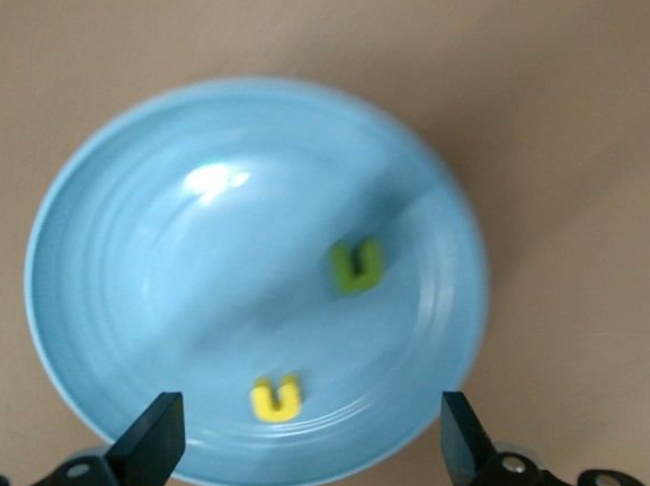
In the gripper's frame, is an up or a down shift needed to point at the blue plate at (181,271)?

Go up.

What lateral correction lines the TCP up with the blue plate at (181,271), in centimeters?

About 6.4 cm left.

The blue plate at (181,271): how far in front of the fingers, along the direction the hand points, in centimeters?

I'd say 4.3 cm.

